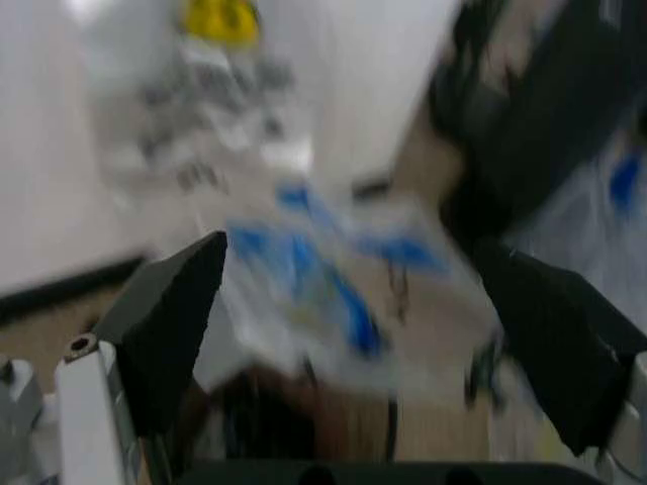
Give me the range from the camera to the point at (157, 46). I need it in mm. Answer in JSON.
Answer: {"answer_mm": 361}
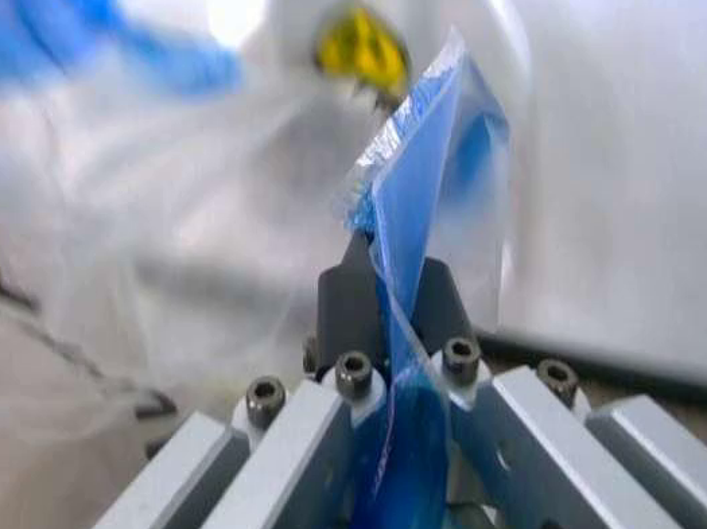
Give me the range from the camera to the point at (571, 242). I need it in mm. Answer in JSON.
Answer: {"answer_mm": 476}
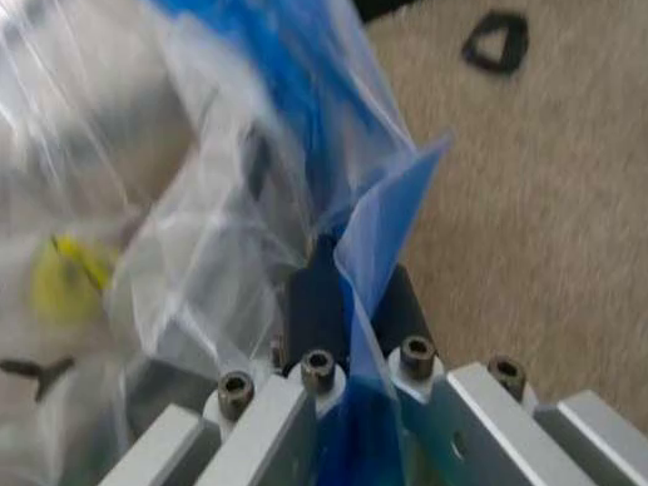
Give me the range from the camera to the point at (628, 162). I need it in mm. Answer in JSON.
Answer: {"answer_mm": 343}
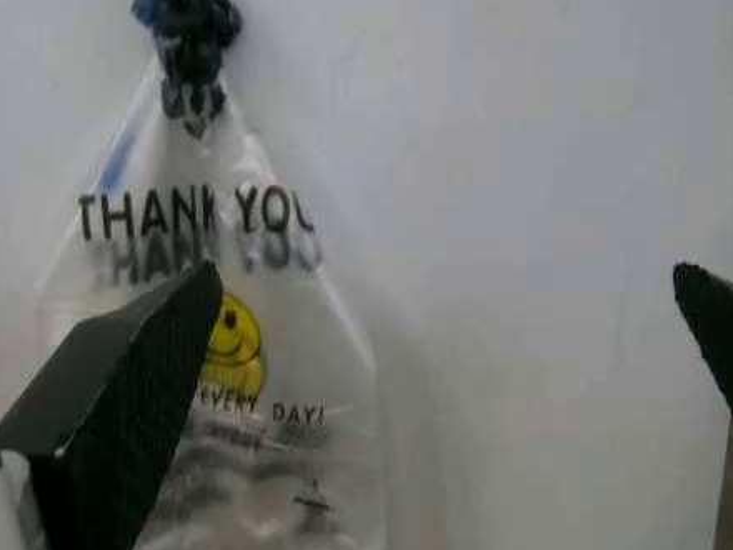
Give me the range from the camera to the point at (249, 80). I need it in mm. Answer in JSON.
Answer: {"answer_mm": 475}
